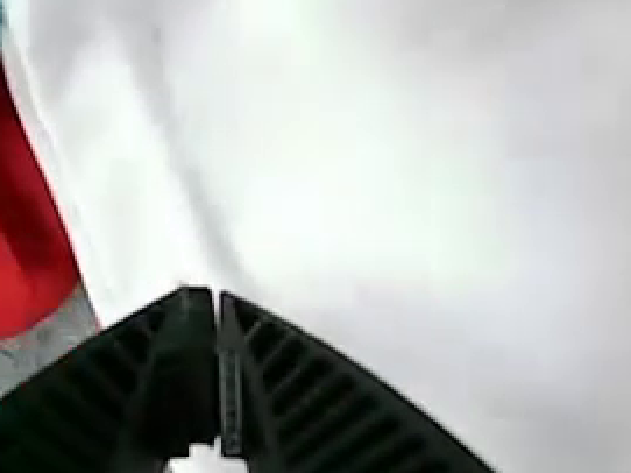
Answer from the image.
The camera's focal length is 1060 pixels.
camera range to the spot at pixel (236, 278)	17.7 centimetres
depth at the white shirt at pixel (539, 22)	16.6 centimetres
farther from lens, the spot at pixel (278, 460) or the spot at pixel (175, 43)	The spot at pixel (175, 43)
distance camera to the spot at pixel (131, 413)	10.7 centimetres
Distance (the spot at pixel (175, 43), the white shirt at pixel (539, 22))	5.7 centimetres
